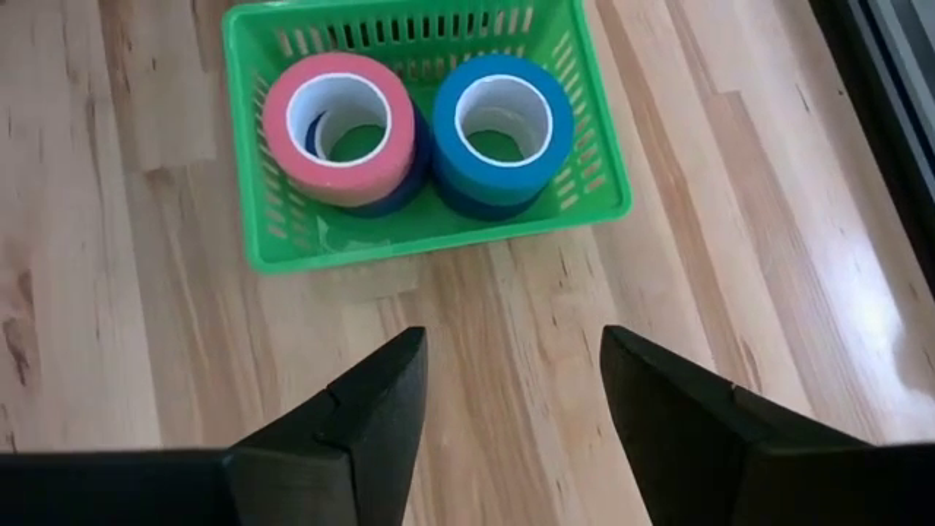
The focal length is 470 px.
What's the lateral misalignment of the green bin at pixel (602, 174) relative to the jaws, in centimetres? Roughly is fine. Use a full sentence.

To line the gripper up with the green bin at pixel (602, 174), it needs to move 4cm to the right.

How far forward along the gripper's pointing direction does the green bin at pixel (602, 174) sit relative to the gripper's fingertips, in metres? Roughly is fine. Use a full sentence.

In the gripper's forward direction, the gap from the tips to the green bin at pixel (602, 174) measures 0.11m.

